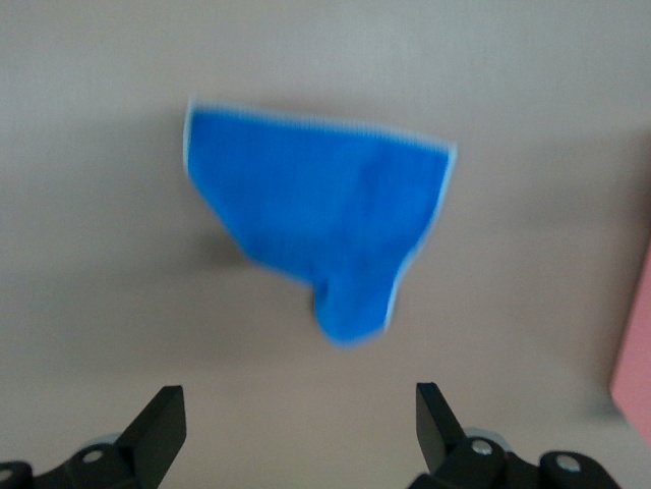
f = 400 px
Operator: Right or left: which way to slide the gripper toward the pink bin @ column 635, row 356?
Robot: Right
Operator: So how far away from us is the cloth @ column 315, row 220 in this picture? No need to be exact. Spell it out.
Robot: Thirty-six centimetres
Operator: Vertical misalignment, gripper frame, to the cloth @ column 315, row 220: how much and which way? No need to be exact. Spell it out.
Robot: Up six centimetres
